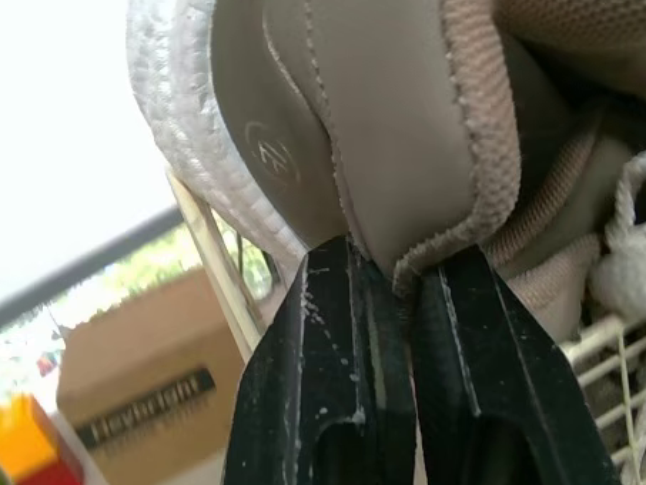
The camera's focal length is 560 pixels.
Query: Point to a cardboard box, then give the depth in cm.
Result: (140, 388), 38cm
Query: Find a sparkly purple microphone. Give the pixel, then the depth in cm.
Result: No sparkly purple microphone in view, so I can't say.
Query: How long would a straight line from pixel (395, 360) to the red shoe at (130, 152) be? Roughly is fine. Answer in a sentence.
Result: I'd need a view that shows the red shoe, and this one doesn't.
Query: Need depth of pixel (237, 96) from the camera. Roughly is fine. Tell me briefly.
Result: Close to 10cm.
